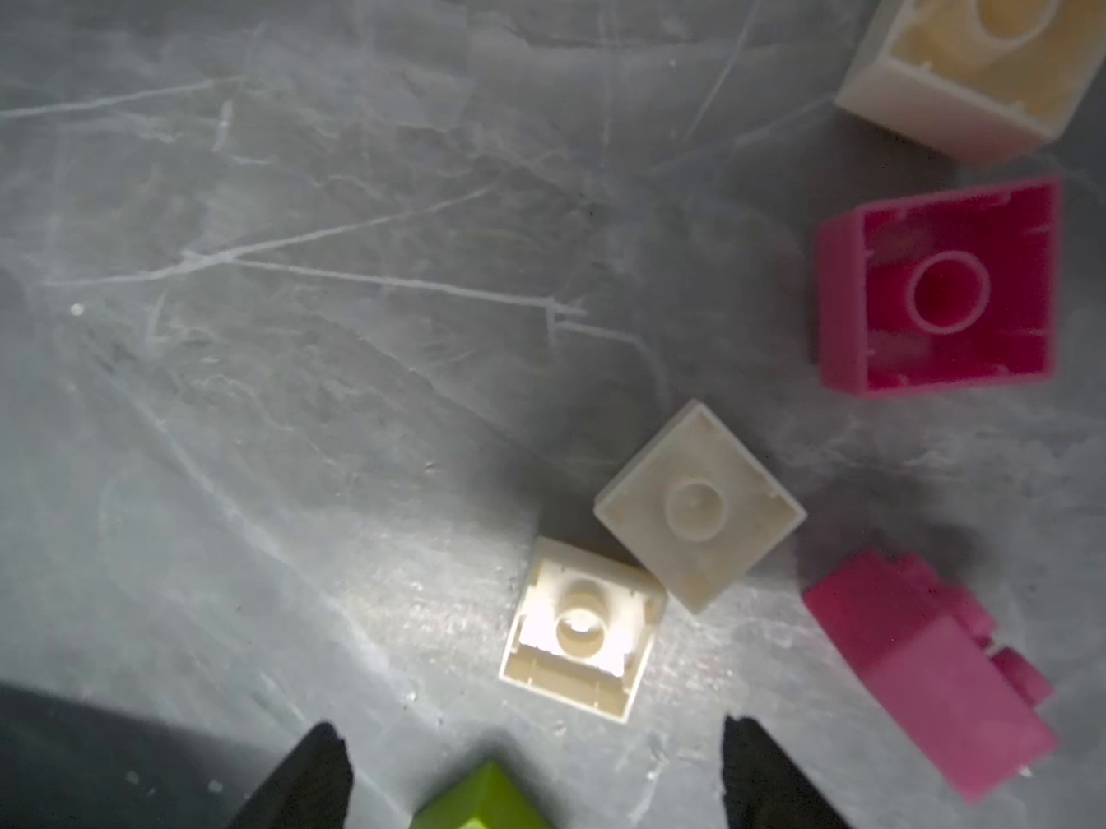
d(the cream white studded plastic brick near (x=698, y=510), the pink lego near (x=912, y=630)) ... 0.042 m
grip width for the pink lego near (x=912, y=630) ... 0.025 m
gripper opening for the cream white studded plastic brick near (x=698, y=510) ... 0.032 m
